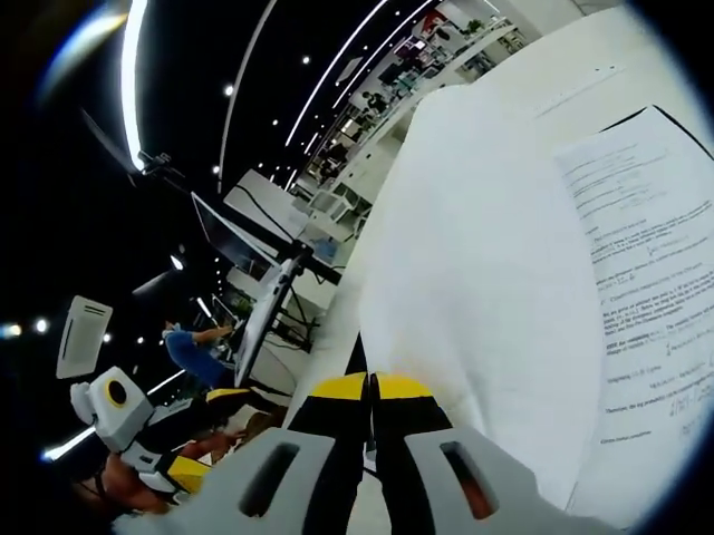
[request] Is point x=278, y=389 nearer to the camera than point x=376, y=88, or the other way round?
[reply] Point x=278, y=389.
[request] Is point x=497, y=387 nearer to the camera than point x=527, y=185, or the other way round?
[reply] Point x=497, y=387.
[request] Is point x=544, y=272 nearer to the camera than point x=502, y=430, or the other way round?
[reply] Point x=502, y=430.
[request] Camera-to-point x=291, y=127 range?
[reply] Around 442 cm.
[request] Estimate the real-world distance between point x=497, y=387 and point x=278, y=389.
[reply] Around 184 cm.
